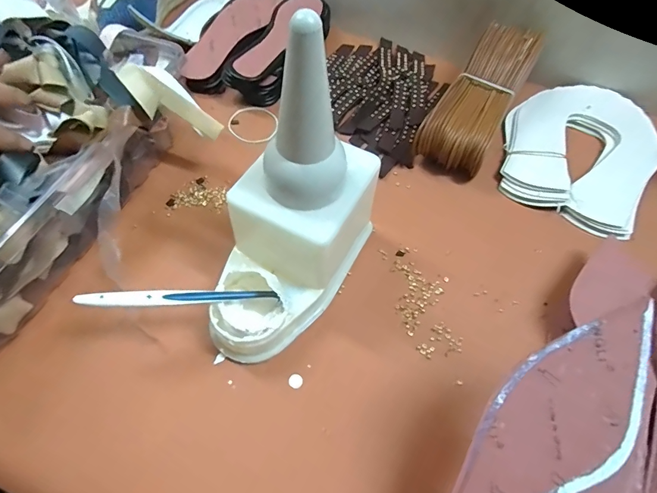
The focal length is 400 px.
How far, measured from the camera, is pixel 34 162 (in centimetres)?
35.4

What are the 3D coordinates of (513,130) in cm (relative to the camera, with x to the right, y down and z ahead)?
(24.6, -15.5, 52.9)

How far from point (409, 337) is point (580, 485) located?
0.562ft

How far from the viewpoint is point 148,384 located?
37.0cm

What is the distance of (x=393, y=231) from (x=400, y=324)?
110mm

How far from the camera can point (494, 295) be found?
1.357 ft

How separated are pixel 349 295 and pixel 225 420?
0.167m

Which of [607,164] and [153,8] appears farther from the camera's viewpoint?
[153,8]

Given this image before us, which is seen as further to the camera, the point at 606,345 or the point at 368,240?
the point at 368,240

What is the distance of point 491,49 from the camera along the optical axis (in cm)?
51.5

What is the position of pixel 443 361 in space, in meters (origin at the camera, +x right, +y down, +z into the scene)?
(0.107, 0.107, 0.372)

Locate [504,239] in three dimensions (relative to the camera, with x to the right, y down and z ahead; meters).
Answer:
(0.199, -0.008, 0.448)

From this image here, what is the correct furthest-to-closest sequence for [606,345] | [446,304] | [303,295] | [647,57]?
[647,57] > [446,304] > [303,295] > [606,345]

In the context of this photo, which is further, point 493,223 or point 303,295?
point 493,223

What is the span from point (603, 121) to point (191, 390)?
1.961 ft

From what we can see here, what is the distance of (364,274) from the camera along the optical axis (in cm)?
41.9

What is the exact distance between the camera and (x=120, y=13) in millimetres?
562

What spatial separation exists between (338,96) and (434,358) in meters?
0.362

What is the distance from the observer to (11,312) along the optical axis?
13.48 inches

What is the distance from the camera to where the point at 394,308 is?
15.66 inches

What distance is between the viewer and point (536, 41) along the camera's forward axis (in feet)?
1.668

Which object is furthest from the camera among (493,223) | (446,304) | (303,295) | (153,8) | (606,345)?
(153,8)

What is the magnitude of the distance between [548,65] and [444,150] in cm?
25.6
